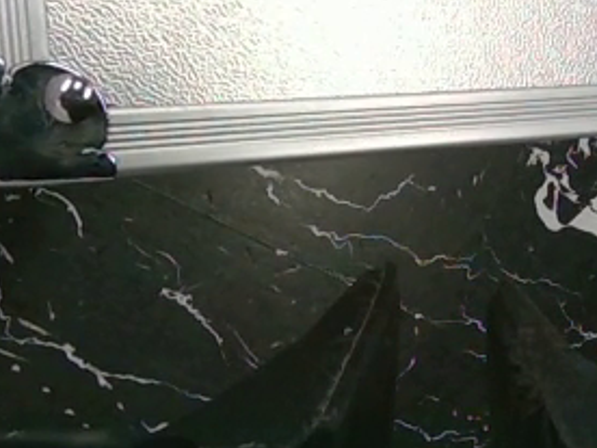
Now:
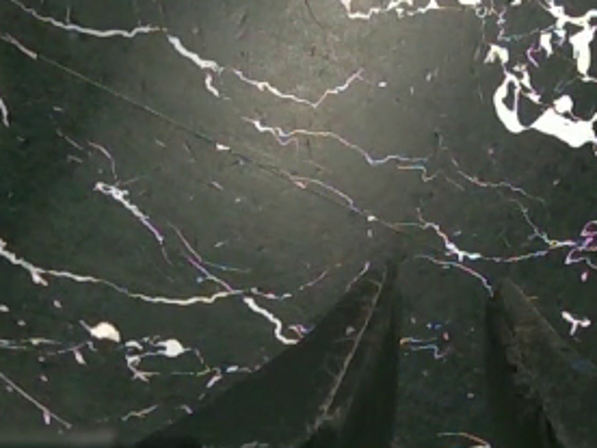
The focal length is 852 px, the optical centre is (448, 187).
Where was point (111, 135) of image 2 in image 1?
[177, 243]
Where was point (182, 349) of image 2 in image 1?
hidden
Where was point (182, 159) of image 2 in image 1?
[243, 264]
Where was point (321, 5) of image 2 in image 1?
hidden
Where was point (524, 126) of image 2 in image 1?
[563, 224]
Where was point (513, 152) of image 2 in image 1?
[552, 249]
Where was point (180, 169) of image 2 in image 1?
[241, 274]
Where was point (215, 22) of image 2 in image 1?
hidden
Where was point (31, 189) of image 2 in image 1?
[101, 296]
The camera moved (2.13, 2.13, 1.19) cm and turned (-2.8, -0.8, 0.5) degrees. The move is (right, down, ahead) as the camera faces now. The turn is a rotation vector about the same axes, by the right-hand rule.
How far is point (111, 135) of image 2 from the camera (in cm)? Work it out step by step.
Same point in image 1: (177, 243)
Lens distortion: small
Without the rotation = (177, 243) rotated by (2.8, 0.8, -0.5) degrees = (191, 203)
Parallax in x = 191 - 111 = 80 px
Pixels from centre = 191 - 448 = -257 px
Depth = (focal length * move right - pixels from centre * move ahead) / parallax = (852 * 2.13 - (-257) * 1.19) / 80 = (1814.76 - (-305.83)) / 80 = 2120.59 / 80 = 26.5 cm
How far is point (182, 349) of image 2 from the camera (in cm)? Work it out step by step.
Same point in image 1: hidden, so can't triangulate
Depth by eye: about 28.3 cm
